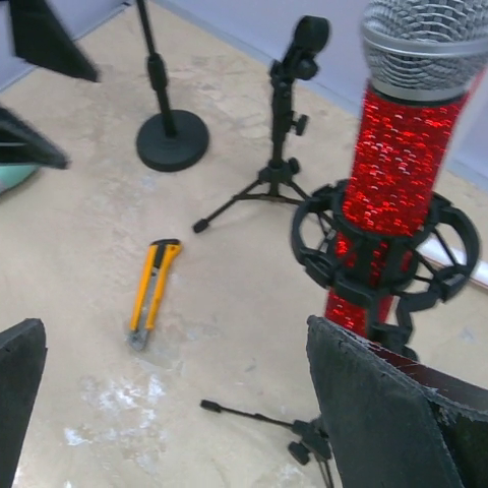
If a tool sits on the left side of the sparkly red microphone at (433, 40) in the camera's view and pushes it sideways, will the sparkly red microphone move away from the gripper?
yes
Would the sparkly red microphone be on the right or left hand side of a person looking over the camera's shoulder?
right
